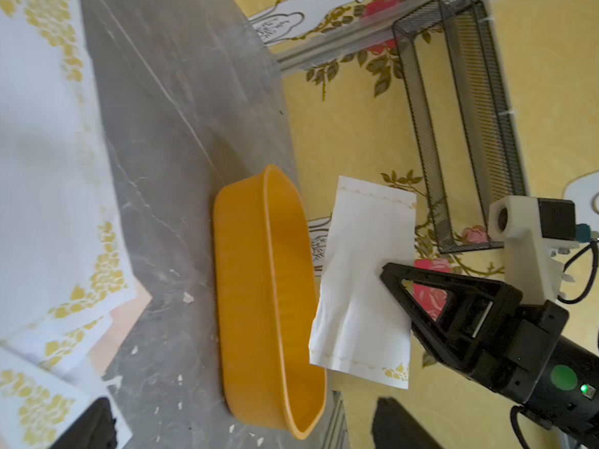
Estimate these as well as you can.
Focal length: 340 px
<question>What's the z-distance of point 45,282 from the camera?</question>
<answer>roughly 5.3 inches</answer>
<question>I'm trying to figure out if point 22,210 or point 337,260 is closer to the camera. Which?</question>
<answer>point 22,210</answer>
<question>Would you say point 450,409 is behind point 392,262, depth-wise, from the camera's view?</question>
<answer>yes</answer>
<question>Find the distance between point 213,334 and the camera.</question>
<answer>roughly 11.9 inches</answer>
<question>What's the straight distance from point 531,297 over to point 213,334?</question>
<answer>roughly 9.4 inches</answer>
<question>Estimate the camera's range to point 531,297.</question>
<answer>roughly 10.3 inches</answer>
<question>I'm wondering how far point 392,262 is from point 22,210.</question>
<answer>roughly 9.5 inches</answer>
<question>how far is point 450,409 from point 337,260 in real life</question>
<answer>roughly 25.0 inches</answer>
